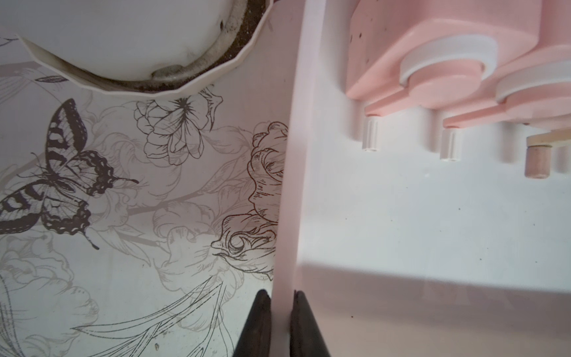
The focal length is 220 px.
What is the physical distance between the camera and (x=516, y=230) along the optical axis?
15.8 cm

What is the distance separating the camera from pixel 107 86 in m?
0.133

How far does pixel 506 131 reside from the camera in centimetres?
15.0

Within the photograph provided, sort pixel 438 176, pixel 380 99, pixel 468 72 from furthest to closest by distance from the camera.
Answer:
pixel 438 176 > pixel 380 99 > pixel 468 72

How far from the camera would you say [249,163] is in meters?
0.148

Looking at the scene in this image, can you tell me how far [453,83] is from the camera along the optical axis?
83 mm

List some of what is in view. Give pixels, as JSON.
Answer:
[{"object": "white tray", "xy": [285, 189]}]

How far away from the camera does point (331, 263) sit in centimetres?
14.5

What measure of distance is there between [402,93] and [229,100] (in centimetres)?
10.3

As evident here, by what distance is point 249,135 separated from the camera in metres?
0.149

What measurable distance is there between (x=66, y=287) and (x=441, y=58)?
22.0 centimetres

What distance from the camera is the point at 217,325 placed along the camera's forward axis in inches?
5.63

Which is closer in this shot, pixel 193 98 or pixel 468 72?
pixel 468 72

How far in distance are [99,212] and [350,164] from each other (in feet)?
0.530

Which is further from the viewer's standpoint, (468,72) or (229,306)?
(229,306)

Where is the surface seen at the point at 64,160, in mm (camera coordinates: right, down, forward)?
(-137, -11, 135)

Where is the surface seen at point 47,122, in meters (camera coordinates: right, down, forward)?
(-0.148, -0.032, 0.134)

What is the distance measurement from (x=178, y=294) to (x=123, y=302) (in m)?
0.033
